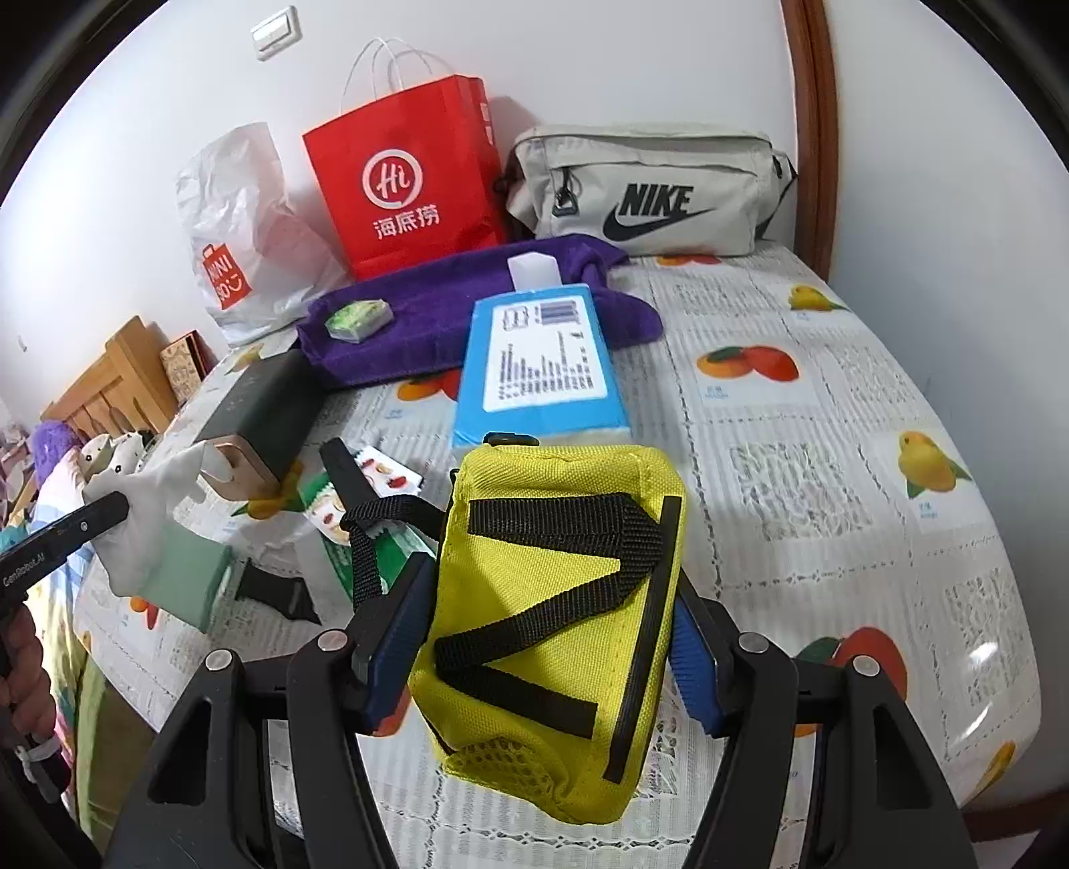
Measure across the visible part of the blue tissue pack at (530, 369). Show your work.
Physical size ~ 8.6 cm
Edges: (462, 376), (611, 362)
Apparent size = sqrt((611 - 462)**2 + (376 - 362)**2) = 150 px
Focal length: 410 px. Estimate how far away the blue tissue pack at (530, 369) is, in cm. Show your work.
Depth = focal length * physical size / apparent size = 410 * 8.6 / 150 = 23.5 cm
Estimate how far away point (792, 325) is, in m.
0.322
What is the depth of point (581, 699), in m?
0.089
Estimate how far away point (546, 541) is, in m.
0.111
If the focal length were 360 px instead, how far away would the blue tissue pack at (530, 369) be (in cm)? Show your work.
Depth = focal length * physical size / apparent size = 360 * 8.6 / 150 = 20.6 cm
